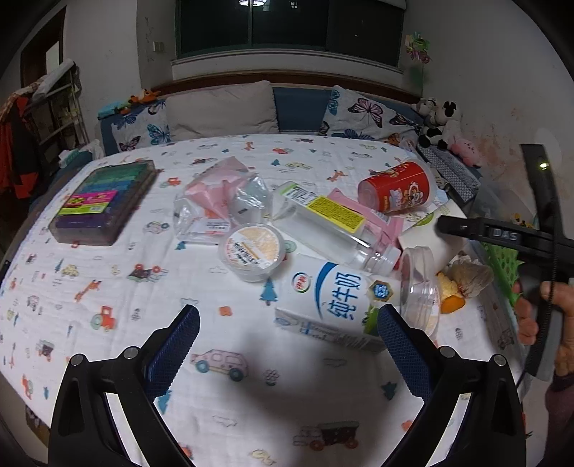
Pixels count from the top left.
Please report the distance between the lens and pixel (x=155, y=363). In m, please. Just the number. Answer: 0.062
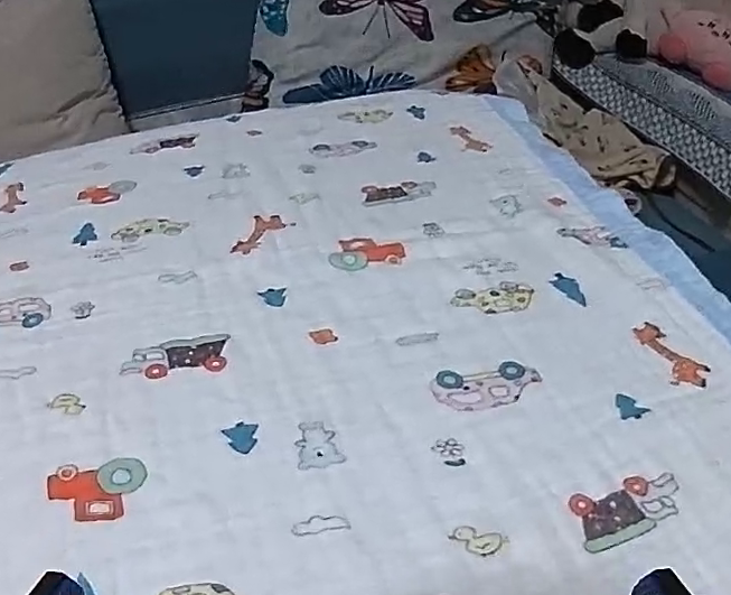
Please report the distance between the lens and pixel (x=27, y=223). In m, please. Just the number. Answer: 0.462
